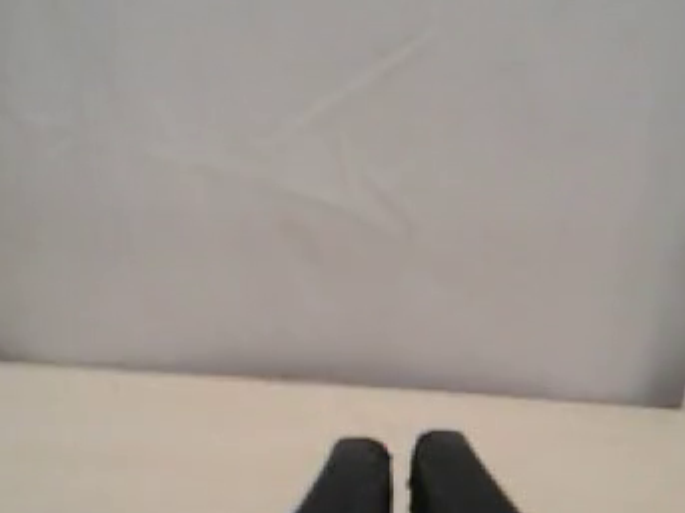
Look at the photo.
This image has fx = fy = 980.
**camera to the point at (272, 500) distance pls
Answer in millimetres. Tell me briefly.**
Maybe 594 mm.

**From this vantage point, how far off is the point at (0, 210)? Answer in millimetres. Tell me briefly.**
About 745 mm.

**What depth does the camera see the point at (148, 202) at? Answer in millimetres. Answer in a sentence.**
It's about 745 mm away.

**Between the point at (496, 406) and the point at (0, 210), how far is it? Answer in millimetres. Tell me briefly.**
Close to 402 mm.

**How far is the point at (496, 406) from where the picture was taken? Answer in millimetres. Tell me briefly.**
Maybe 753 mm.

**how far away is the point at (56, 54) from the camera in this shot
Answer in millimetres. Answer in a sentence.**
The depth is 710 mm.

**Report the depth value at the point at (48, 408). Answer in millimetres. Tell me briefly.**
Approximately 690 mm.

